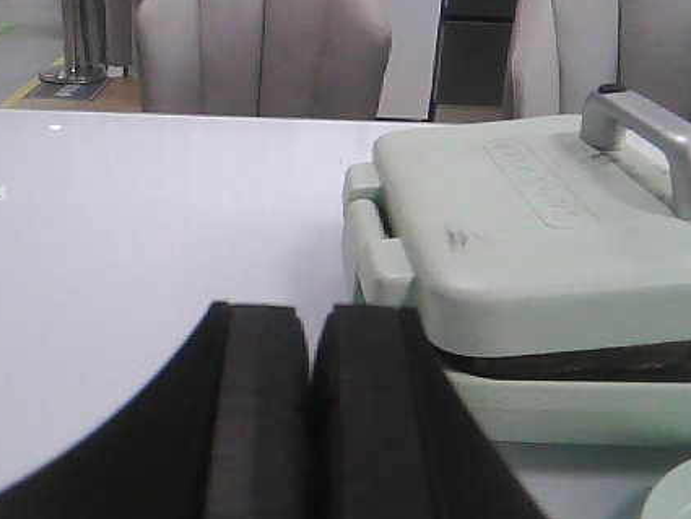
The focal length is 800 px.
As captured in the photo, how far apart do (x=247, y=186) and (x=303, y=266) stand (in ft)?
0.538

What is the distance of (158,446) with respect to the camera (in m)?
0.080

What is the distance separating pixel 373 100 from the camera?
5.049ft

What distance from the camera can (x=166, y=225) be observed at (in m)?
0.642

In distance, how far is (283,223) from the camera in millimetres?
660

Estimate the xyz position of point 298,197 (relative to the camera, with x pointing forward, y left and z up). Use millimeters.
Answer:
(712, 42, 55)

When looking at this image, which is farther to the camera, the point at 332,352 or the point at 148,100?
the point at 148,100

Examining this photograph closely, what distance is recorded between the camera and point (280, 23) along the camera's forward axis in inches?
62.57

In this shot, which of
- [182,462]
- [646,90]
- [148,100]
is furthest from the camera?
[148,100]

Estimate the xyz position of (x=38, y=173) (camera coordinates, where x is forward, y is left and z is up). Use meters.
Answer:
(0.725, 0.284, 0.079)

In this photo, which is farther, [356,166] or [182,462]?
[356,166]

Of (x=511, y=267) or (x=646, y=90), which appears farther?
(x=646, y=90)

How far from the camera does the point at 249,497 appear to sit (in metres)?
0.078

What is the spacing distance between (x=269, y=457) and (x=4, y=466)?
0.351 metres

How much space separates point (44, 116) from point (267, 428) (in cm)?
87.9

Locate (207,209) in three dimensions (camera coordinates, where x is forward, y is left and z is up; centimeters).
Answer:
(67.7, 11.8, 4.3)

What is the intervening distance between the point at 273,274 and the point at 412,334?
0.476 meters

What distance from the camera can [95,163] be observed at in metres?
0.760

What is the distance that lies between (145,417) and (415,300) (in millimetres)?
306

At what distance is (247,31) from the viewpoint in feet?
5.216

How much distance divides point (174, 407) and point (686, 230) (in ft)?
1.166

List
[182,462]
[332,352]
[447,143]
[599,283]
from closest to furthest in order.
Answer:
[182,462], [332,352], [599,283], [447,143]

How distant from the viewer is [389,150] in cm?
53.0
